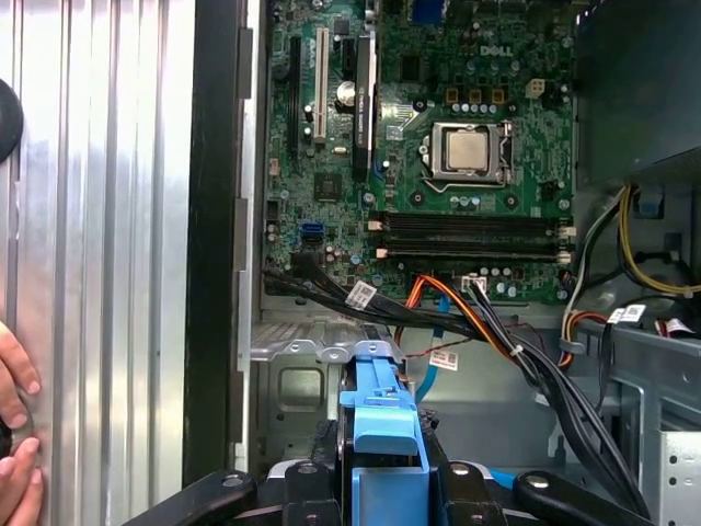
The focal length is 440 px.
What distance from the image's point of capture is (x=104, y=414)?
356 millimetres

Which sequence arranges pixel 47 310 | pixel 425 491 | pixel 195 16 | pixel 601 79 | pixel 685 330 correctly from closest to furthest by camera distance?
pixel 425 491
pixel 195 16
pixel 685 330
pixel 601 79
pixel 47 310

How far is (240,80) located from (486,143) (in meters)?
0.220

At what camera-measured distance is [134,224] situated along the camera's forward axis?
35.7 centimetres

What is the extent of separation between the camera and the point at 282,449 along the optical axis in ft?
1.155

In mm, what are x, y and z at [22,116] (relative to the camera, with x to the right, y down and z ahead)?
(-270, -126, 355)

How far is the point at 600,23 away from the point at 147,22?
363mm

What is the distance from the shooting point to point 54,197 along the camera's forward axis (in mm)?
356

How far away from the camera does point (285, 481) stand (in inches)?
4.27

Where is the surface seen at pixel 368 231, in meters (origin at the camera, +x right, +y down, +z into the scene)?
(0.015, -0.029, 0.340)

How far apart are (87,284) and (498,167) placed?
34.8 cm

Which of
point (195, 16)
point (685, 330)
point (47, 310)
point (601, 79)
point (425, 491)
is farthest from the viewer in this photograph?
point (47, 310)

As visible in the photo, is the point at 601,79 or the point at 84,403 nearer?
the point at 601,79

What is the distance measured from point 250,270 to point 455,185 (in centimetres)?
20.9

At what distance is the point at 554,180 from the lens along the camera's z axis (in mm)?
341

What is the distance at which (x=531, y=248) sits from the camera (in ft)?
1.109

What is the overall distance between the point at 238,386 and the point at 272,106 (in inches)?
9.33

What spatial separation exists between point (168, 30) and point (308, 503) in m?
0.393

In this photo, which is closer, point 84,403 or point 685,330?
point 685,330

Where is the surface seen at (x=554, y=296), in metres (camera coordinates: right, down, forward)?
(0.165, 0.022, 0.347)

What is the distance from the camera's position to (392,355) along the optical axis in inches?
8.21

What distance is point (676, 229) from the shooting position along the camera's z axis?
357 mm

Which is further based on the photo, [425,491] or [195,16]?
[195,16]
